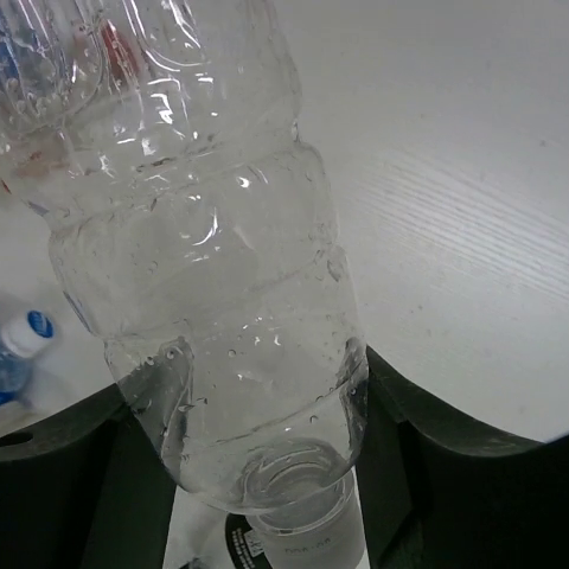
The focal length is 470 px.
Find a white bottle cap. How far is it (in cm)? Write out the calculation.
Position in the image: (26, 334)
Edges: (16, 317), (40, 351)
Span in pixels = sqrt((40 - 16)^2 + (351 - 317)^2) = 42 px
Physical span ≈ 2.9 cm
Distance from the camera = focal length * physical span / span in pixels = 470 * 2.9 / 42 = 32.5 cm
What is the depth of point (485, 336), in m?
0.330
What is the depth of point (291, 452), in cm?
8.1
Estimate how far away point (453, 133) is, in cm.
33.2
